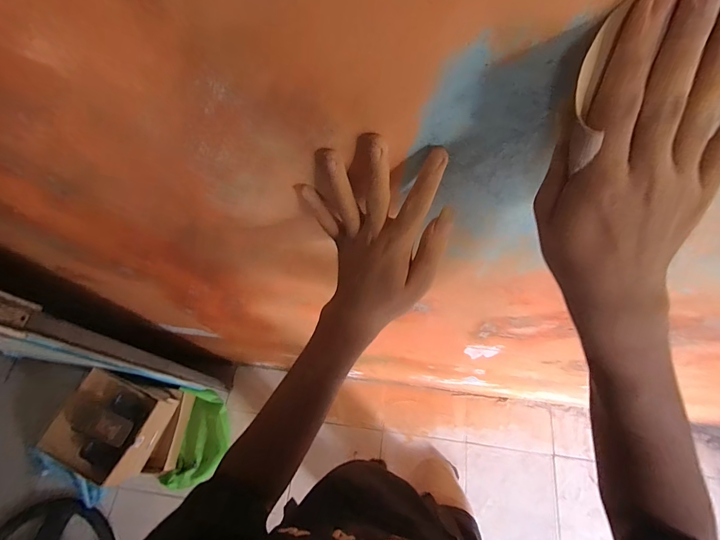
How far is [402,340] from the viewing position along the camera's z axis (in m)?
0.886

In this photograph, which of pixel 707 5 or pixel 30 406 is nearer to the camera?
pixel 707 5

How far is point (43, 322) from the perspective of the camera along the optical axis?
940mm

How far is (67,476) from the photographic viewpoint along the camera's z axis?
4.355 ft

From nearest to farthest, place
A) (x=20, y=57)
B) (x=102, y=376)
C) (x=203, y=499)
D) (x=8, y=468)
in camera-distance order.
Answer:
(x=20, y=57)
(x=203, y=499)
(x=102, y=376)
(x=8, y=468)

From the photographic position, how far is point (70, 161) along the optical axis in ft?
1.113

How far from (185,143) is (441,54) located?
0.208m

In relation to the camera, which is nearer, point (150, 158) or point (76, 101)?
point (76, 101)

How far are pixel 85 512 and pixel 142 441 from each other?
0.414 meters

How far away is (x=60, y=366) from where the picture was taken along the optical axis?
1.474 meters

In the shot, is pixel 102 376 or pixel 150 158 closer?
pixel 150 158

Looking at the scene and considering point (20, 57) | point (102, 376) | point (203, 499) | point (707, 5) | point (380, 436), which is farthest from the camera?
point (380, 436)

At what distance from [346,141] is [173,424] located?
141.1cm

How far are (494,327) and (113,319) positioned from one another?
993 mm

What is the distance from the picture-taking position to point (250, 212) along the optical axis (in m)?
0.391

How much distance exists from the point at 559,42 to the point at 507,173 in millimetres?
105

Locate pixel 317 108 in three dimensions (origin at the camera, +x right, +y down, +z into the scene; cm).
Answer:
(-2.8, -10.8, 25.2)

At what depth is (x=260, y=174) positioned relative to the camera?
0.326 metres

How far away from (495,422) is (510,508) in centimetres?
27.2

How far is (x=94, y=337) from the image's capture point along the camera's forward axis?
1081 mm

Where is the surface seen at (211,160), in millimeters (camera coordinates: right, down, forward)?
(-124, -92, 319)

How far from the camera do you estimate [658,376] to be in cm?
26.2

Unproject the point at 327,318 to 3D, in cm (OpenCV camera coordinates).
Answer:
(-3.1, 4.6, 35.8)
